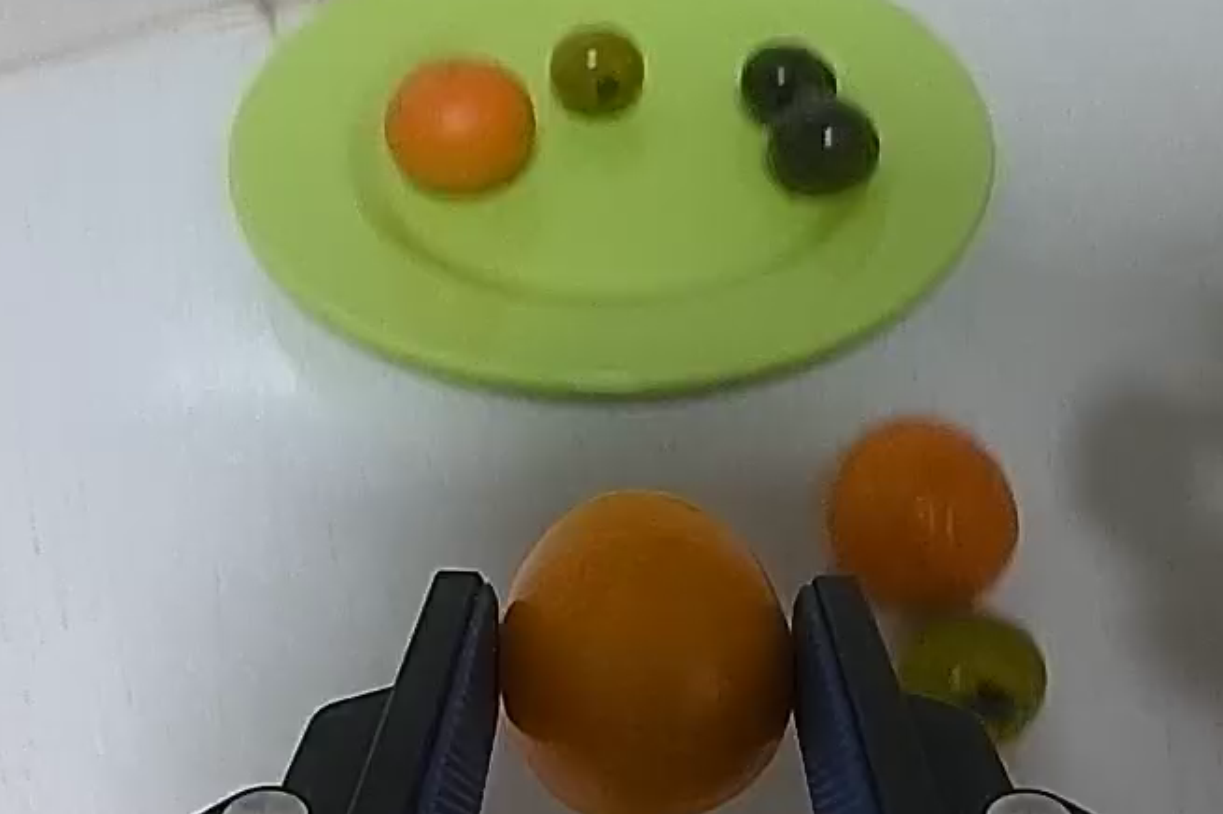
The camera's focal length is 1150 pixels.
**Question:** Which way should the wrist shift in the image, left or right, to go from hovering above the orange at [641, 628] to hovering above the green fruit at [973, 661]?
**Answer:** right

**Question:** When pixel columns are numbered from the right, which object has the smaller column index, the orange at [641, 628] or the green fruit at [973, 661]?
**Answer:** the green fruit

